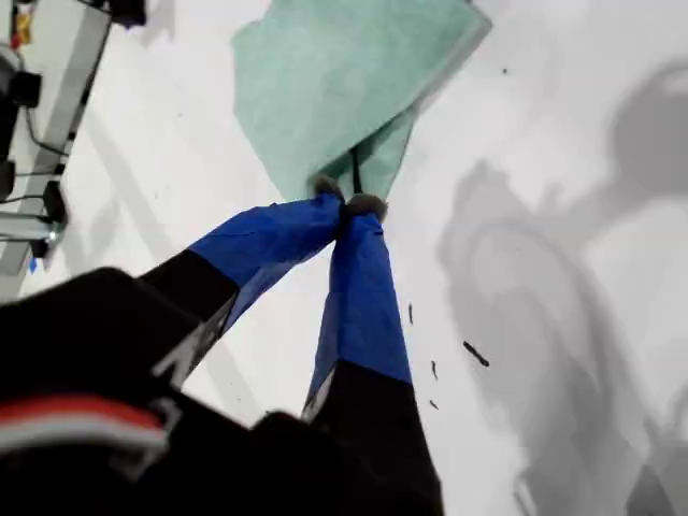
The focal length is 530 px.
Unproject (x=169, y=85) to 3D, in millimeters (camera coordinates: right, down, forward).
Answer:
(-163, -165, 505)

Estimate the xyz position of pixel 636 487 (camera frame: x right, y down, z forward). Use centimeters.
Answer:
(11.6, 9.0, 20.8)

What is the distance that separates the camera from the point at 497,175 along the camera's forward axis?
26.9cm

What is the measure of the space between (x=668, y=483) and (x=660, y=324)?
0.060 metres

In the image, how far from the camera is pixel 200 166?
45.4 centimetres

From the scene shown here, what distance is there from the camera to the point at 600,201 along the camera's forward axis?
0.235 m

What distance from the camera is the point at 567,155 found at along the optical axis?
0.247m

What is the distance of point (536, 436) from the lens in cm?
23.8

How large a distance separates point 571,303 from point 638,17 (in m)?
0.128

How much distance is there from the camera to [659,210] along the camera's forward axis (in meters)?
0.219

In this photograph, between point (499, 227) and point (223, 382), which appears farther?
point (223, 382)

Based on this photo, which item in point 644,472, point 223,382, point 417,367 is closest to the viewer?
point 644,472

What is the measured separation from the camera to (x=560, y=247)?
24.3 centimetres

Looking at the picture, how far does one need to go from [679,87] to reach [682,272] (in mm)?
76

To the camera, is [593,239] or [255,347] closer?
[593,239]

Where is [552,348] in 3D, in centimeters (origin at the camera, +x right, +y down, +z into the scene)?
(9.5, 4.1, 23.9)

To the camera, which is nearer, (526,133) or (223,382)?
(526,133)

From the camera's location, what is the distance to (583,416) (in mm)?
226

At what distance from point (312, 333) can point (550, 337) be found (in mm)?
153

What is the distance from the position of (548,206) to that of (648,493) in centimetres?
12.6

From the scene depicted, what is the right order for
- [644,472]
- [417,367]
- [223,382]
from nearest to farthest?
[644,472]
[417,367]
[223,382]

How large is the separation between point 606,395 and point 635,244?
0.064 metres

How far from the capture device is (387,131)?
0.315m
